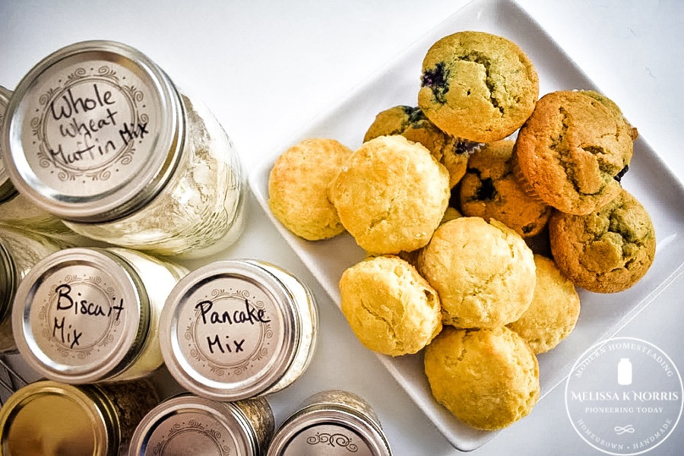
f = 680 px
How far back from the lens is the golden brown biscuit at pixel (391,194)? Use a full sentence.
The golden brown biscuit at pixel (391,194) sits 37.7 cm from the camera.
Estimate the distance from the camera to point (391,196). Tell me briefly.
Point (391,196) appears at a camera distance of 37.7 cm.
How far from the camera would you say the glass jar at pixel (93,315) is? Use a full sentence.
Looking through the camera, the glass jar at pixel (93,315) is about 36.8 cm away.
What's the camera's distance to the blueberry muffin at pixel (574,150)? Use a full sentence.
From where the picture was taken, the blueberry muffin at pixel (574,150) is about 37.3 cm away.
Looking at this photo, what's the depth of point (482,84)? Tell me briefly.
Along the camera's viewing axis, point (482,84) is 37.1 cm out.
